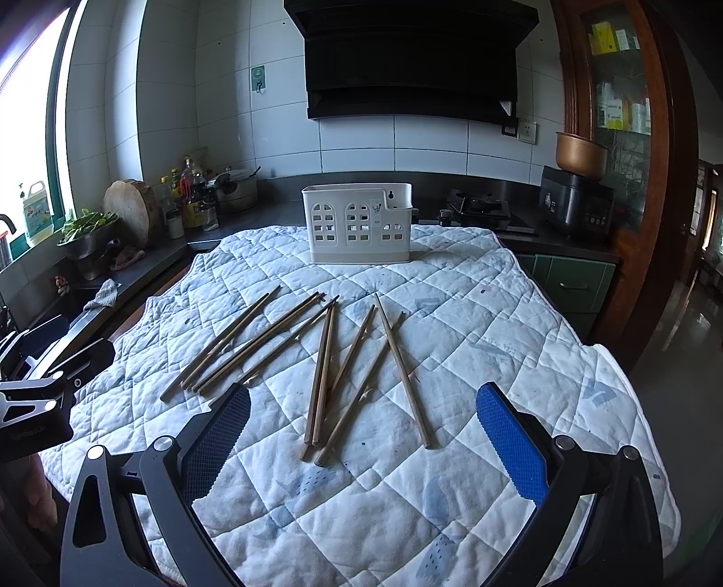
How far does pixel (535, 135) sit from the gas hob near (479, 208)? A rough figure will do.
58 cm

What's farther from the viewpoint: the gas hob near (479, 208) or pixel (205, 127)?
pixel (205, 127)

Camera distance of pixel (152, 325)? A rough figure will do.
37 cm

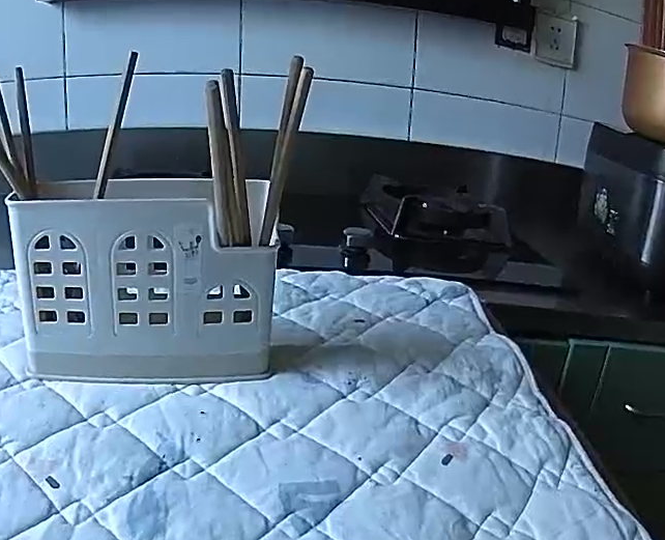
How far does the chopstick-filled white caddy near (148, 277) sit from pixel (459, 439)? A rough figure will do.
25 cm

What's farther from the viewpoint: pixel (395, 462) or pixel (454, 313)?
pixel (454, 313)

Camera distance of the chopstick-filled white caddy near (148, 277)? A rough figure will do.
43 cm

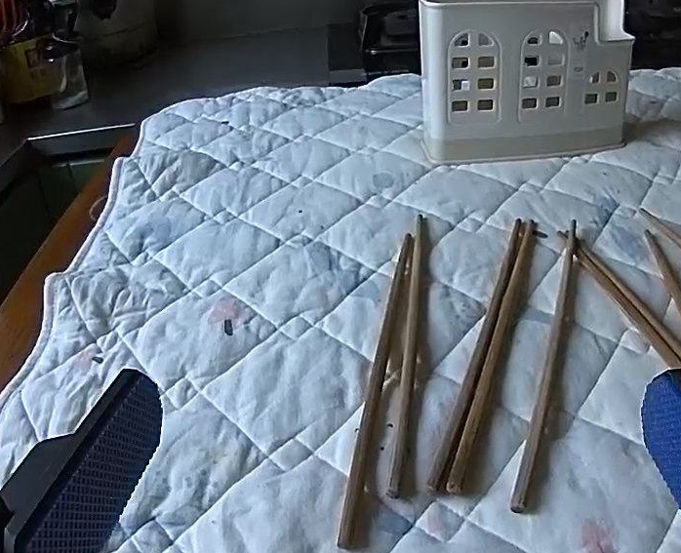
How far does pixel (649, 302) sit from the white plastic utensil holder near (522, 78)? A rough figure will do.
23 cm

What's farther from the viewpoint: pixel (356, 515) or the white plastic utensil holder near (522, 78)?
the white plastic utensil holder near (522, 78)

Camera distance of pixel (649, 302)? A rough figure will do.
33 cm

